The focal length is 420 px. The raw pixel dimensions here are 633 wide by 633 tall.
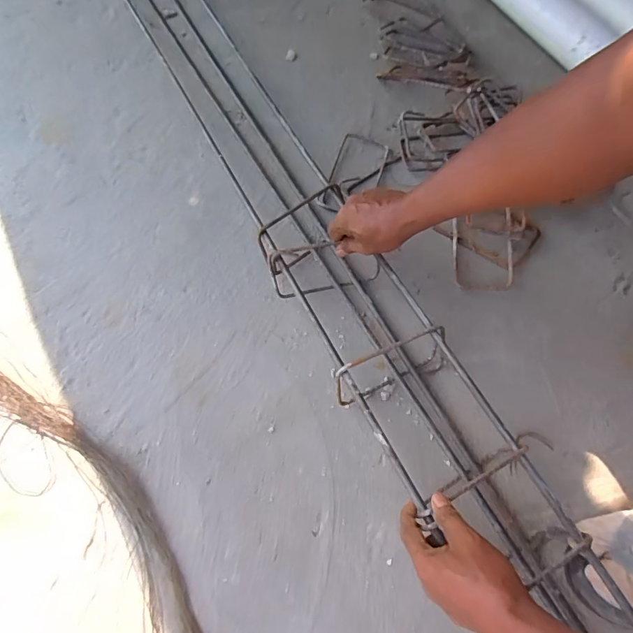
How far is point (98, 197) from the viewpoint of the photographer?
71.1cm

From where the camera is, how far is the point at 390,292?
0.616 m

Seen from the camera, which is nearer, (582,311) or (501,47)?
(582,311)

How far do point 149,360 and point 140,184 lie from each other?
12.68 inches

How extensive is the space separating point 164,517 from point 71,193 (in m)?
0.538

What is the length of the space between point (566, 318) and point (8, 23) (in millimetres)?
1227

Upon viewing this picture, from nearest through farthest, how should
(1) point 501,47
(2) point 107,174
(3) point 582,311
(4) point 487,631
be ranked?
(4) point 487,631 < (3) point 582,311 < (2) point 107,174 < (1) point 501,47

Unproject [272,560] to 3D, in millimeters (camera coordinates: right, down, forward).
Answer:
(-52, 289, 503)

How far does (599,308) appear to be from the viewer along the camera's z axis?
619mm

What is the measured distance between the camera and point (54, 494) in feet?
1.742

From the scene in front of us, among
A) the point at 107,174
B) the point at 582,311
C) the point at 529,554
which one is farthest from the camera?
the point at 107,174

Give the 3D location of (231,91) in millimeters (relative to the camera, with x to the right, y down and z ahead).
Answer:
(-156, -415, 782)

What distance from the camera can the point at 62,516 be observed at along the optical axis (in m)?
0.521

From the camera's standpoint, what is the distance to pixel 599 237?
2.113 ft

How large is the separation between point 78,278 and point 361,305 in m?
0.434

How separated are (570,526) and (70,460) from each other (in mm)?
588

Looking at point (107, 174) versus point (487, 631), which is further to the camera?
point (107, 174)

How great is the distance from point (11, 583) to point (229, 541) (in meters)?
0.261

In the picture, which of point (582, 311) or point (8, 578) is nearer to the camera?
point (8, 578)

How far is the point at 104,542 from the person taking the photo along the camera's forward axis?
0.508 m

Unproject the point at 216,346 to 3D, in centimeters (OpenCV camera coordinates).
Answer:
(-14.1, 4.2, 59.9)

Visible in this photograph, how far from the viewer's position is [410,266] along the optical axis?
0.644 m

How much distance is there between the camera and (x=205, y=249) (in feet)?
2.177
